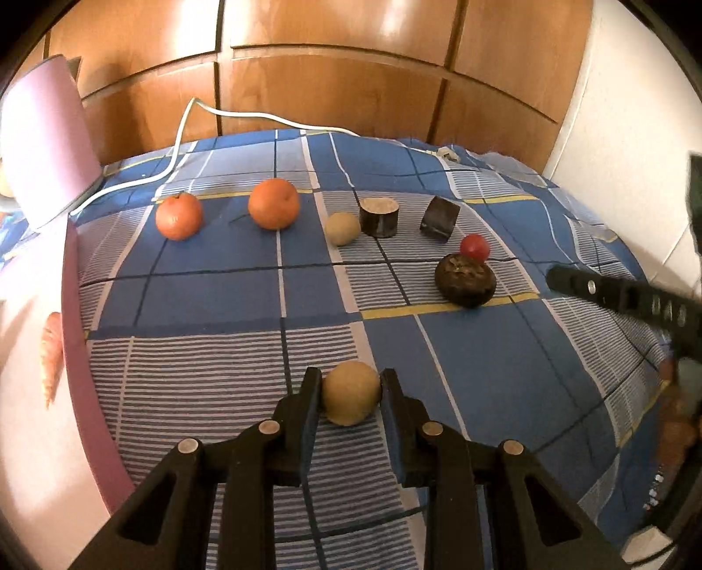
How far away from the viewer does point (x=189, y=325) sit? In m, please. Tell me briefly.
The distance from the camera to point (x=189, y=325) is 0.135m.
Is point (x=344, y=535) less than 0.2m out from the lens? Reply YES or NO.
YES.
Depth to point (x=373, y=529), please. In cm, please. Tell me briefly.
Point (x=373, y=529) appears at a camera distance of 8.1cm.
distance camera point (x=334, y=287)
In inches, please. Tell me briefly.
The camera sees point (x=334, y=287) at a depth of 6.7in.
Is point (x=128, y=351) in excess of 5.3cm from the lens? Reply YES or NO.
YES.
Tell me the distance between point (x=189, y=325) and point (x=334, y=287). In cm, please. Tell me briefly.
The direct distance between point (x=189, y=325) and point (x=334, y=287) works out to 9.2cm.
